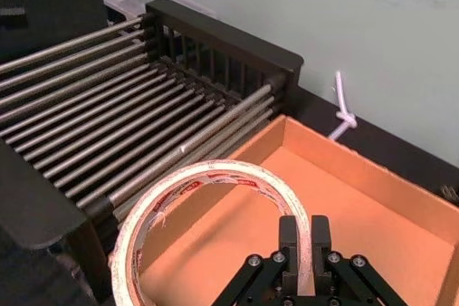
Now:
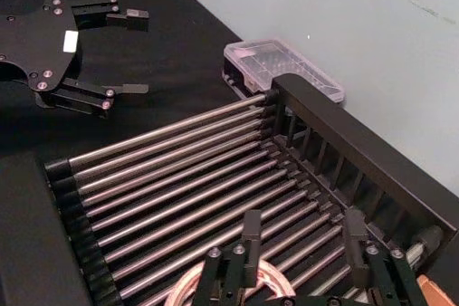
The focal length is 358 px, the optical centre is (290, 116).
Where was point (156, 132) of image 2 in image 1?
[44, 52]
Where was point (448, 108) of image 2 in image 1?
[291, 2]
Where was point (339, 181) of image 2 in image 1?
[217, 77]
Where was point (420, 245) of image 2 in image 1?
[268, 85]
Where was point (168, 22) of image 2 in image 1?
out of view
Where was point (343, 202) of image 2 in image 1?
[223, 89]
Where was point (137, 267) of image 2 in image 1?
[51, 158]
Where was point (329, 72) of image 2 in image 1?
[202, 3]
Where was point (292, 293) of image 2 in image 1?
[187, 149]
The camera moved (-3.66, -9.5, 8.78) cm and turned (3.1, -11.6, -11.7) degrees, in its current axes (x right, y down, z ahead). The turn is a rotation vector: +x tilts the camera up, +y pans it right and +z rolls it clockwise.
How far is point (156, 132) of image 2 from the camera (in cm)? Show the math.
Match in image 1: (44, 52)
Lens distortion: small
Corrected for the turn = (44, 52) rotated by (-3.1, 11.6, 11.7) degrees = (154, 41)
Disparity in y = 41 − 132 = -91 px
Pixels from centre = 41 − 116 = -75 px
Depth = (focal length × move down − pixels from centre × move ahead) / disparity = (358 × (-9.5) − (-75) × 8.78) / (-91) = (-3401 − (-658.5)) / (-91) = -2742.5 / (-91) = 30.1 cm
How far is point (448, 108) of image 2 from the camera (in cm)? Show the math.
Match in image 1: (291, 2)
Lens distortion: small
Corrected for the turn = (291, 2) rotated by (-3.1, 11.6, 11.7) degrees = (385, 30)
Disparity in y = 30 − 108 = -78 px
Pixels from centre = 30 − 116 = -86 px
Depth = (focal length × move down − pixels from centre × move ahead) / disparity = (358 × (-9.5) − (-86) × 8.78) / (-78) = (-3401 − (-755.08)) / (-78) = -2645.92 / (-78) = 33.9 cm
